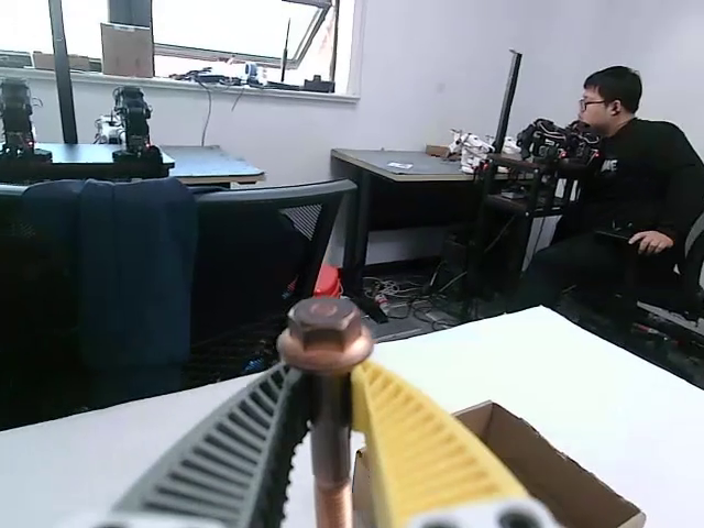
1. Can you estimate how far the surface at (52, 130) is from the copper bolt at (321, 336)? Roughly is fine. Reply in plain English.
2.4m
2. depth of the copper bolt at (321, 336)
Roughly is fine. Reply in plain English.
Roughly 0.1m from the viewpoint.
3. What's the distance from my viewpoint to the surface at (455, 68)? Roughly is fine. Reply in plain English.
2.8m.
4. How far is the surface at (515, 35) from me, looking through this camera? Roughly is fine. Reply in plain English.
It's about 2.9m away.
